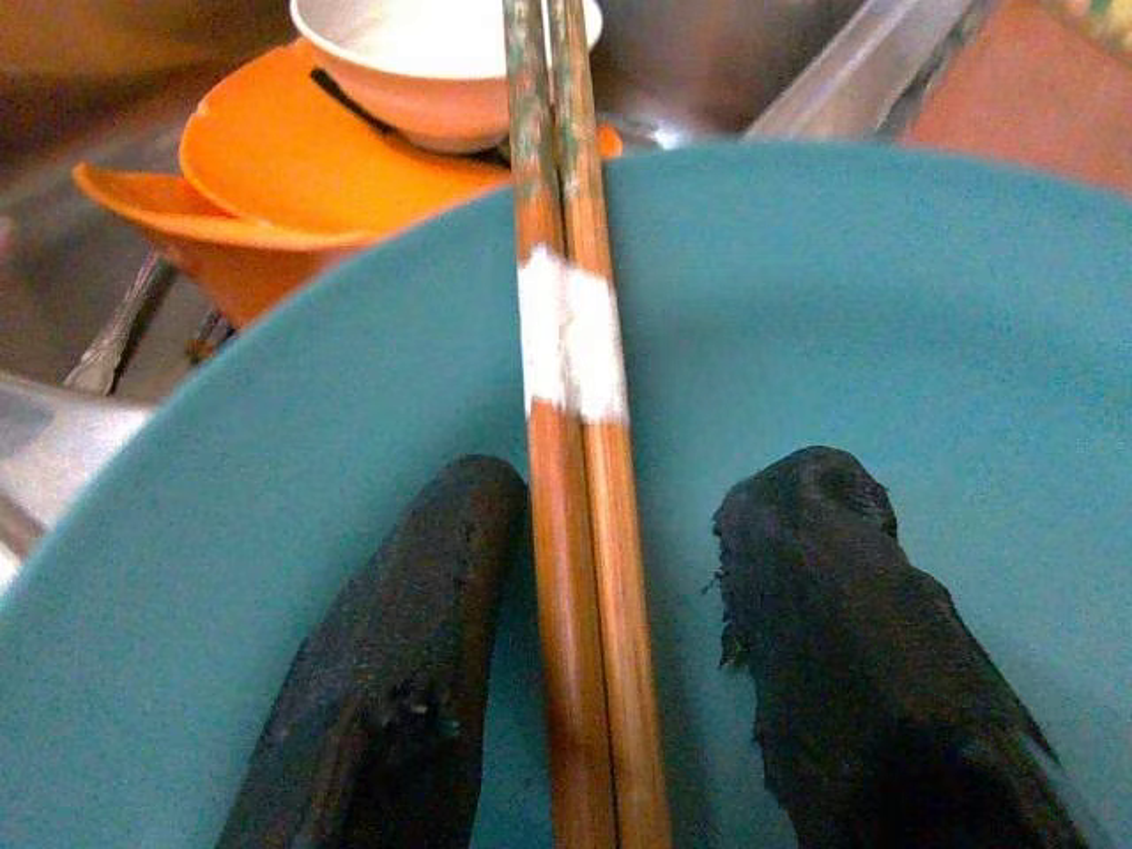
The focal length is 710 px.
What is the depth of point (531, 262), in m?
0.101
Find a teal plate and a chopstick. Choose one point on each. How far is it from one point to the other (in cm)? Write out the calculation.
Teal plate: pixel (922, 313), depth ≈ 12.1 cm
Chopstick: pixel (568, 299), depth ≈ 10.6 cm
Difference across the image ≈ 6.1 cm
Depth difference = 12.1 - 10.6 = 1.5 cm
Total distance = √(difference across the image² + depth difference²) = √(6.1² + 1.5²) = 6.3 cm
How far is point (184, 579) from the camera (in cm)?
8.3
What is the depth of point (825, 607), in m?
0.069
